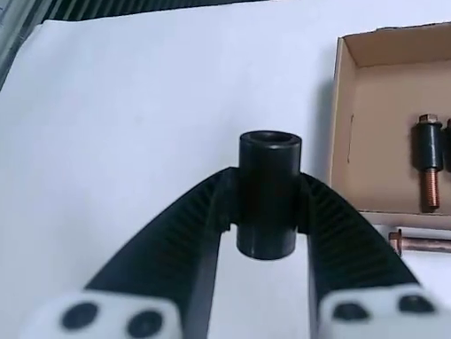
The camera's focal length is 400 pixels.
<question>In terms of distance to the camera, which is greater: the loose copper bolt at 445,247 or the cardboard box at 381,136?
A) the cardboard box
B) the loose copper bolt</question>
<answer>A</answer>
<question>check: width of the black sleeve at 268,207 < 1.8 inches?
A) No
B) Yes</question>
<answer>B</answer>
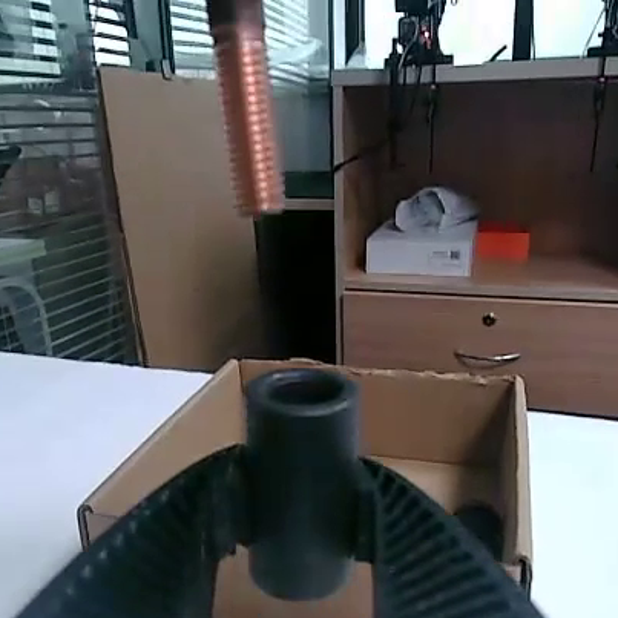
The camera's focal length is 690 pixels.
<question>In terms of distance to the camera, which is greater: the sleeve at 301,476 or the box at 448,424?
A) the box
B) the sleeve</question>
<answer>A</answer>
